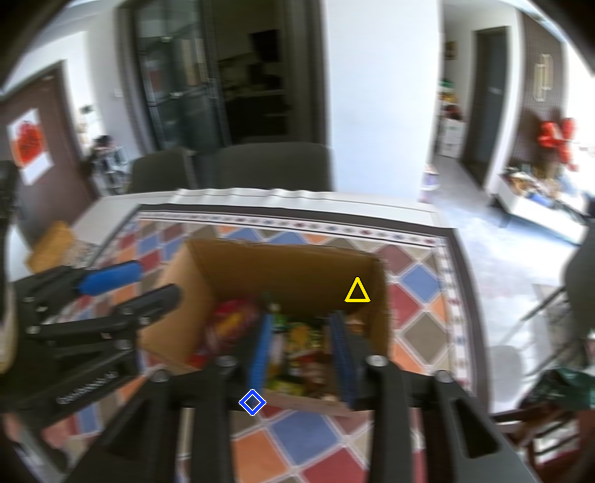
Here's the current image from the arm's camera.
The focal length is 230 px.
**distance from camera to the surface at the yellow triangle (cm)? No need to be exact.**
26

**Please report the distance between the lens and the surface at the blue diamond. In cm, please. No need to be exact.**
6

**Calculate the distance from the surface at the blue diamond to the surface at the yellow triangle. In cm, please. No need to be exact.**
21

